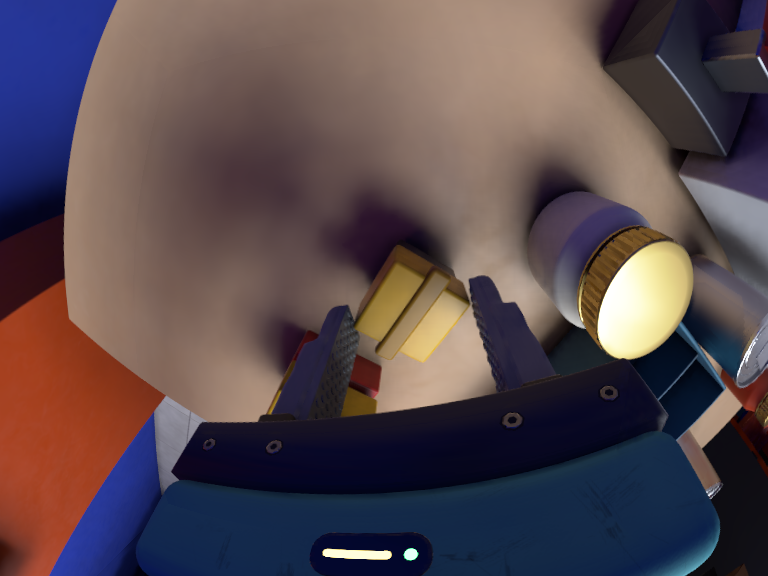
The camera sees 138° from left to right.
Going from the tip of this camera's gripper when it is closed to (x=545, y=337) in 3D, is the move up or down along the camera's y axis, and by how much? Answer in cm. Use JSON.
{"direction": "down", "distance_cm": 2.2}

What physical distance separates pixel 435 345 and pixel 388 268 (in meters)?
0.044

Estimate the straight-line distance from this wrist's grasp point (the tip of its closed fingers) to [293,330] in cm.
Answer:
8.9

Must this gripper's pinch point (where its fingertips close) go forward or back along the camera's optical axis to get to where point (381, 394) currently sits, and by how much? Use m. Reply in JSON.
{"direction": "forward", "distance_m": 0.068}

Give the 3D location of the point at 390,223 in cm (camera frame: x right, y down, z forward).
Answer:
(0.3, -3.4, 16.7)

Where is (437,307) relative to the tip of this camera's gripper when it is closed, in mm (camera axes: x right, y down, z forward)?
(10, -2, -13)

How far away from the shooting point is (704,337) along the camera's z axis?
0.129 meters

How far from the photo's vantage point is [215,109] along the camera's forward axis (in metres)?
0.143

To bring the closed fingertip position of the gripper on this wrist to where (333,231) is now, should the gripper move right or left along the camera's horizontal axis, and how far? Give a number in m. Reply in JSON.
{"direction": "left", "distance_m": 0.041}

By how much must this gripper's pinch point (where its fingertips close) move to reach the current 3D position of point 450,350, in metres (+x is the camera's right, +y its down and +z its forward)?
(0.029, 0.030, 0.047)

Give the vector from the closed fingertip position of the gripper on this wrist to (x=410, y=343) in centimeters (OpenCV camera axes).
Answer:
(-0.1, 1.6, -0.4)

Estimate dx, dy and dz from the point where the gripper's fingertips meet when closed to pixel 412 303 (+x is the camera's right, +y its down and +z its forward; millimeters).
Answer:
(-1, -4, -15)

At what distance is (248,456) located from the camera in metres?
0.061

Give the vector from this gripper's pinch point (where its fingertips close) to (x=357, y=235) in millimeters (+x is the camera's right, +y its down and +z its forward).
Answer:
(-28, -39, 19)

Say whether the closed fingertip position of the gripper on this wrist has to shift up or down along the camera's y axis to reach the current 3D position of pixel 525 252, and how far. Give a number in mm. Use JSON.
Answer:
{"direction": "up", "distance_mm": 30}

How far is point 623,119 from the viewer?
127mm

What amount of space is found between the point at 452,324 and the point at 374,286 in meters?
0.040

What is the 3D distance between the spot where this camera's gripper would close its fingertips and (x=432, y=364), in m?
0.069

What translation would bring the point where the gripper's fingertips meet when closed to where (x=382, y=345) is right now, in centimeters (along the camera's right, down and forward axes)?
(-1.4, 1.7, -0.4)

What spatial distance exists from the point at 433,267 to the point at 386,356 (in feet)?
0.161
